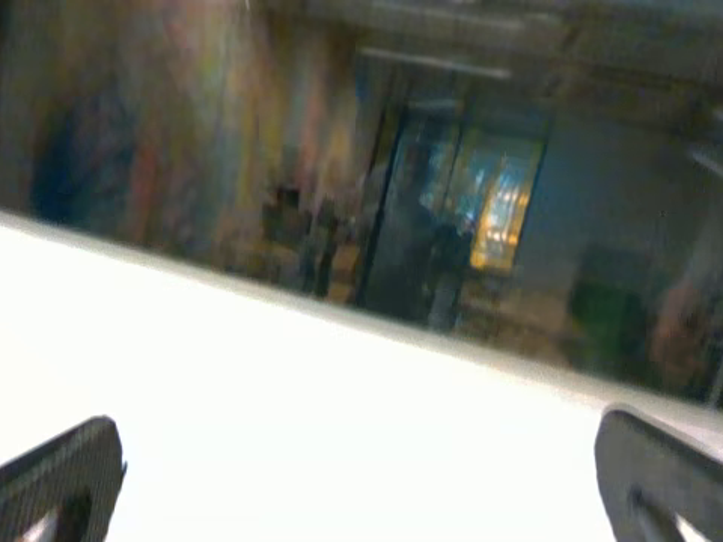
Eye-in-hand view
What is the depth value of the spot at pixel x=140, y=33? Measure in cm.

Estimated at 74.5 cm.

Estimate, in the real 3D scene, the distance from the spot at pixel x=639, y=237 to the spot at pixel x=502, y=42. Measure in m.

Roughly 0.307 m.

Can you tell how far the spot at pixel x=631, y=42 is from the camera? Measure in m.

0.611 m.

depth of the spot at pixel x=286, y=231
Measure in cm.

That's 71.3 cm.

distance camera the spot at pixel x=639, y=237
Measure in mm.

The camera is 621 mm from the spot at pixel x=639, y=237.

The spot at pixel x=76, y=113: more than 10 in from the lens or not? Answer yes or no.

yes

